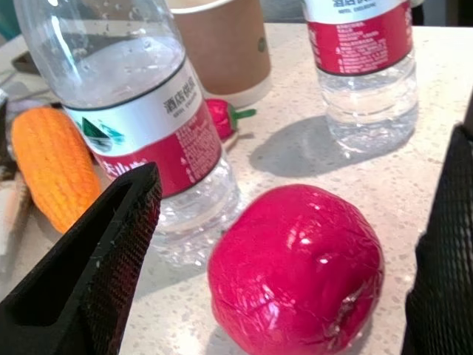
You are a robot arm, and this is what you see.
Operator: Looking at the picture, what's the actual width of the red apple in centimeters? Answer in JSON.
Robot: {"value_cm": 7.2}
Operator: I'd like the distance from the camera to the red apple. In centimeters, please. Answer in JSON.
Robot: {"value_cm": 18.9}
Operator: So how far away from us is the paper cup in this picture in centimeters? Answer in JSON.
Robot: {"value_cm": 35.9}
